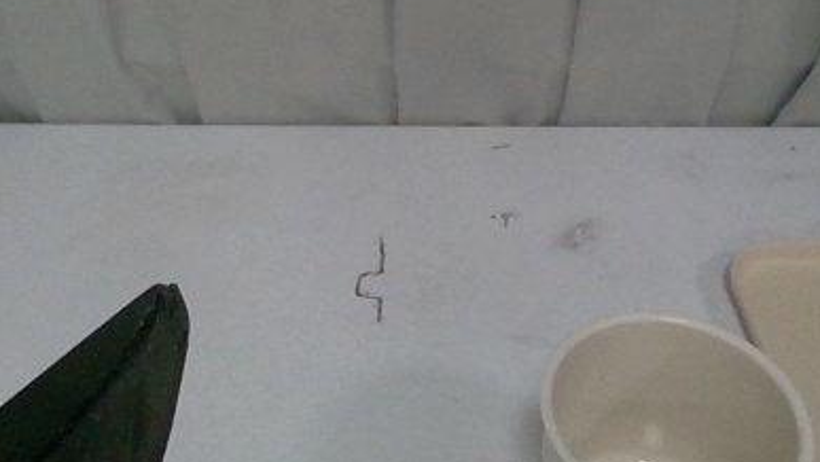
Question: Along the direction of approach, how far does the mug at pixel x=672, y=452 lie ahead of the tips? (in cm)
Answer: 17.6

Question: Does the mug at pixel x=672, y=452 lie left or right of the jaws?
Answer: right

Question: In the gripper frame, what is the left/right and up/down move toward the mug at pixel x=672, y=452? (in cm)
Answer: right by 9.8, down by 25.3

